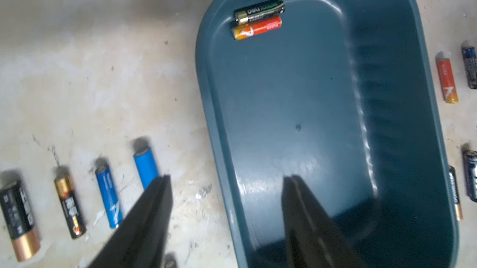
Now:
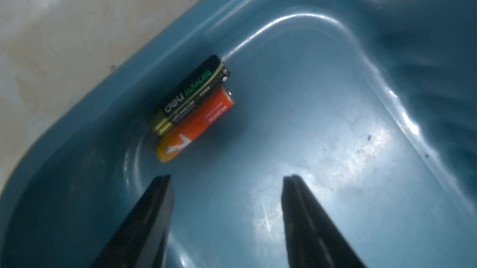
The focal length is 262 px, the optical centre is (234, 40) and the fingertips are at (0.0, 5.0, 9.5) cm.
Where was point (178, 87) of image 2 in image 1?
[257, 4]
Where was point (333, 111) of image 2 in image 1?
[322, 55]
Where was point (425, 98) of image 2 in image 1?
[365, 67]
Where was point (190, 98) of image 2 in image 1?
[262, 12]
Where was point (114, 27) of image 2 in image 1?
out of view
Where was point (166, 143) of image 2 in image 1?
[241, 29]
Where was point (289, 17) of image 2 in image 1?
out of view
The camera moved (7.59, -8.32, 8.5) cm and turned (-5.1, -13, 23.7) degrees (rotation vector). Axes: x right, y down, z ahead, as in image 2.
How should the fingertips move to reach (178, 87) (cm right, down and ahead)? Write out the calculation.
In image 1: (257, 4)
Lens distortion: small
Corrected for the turn = (257, 4) rotated by (5.1, 13, -23.7) degrees = (296, -41)
Parallax in y = -41 - 87 = -128 px
Pixels from centre = -41 - 40 = -81 px
Depth = (focal length · move down - pixels from centre · move ahead) / parallax = (262 · (-8.32) - (-81) · 8.5) / (-128) = (-2179.84 - (-688.5)) / (-128) = -1491.34 / (-128) = 11.7 cm
Right of the camera ≈ -2.5 cm
Down from the camera ≈ 1.9 cm
Offset = (right, down, depth) - fingertips = (-2.5, 1.9, 11.7) - (0.0, 5.0, 9.5) = (-2.5, -3.1, 2.2) cm
If I closed now, would that point be between the fingertips? no
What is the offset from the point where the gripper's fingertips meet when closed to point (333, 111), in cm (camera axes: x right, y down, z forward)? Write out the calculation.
In image 1: (322, 55)
Lens distortion: small
Corrected for the turn = (322, 55) rotated by (5.1, 13, -23.7) degrees = (387, -21)
Parallax in y = -21 - 111 = -132 px
Pixels from centre = -21 - 40 = -61 px
Depth = (focal length · move down - pixels from centre · move ahead) / parallax = (262 · (-8.32) - (-61) · 8.5) / (-132) = (-2179.84 - (-518.5)) / (-132) = -1661.34 / (-132) = 12.6 cm
Right of the camera ≈ 4.8 cm
Down from the camera ≈ 3.2 cm
Offset = (right, down, depth) - fingertips = (4.8, 3.2, 12.6) - (0.0, 5.0, 9.5) = (4.8, -1.8, 3.1) cm
If I closed now, would that point be between the fingertips? no
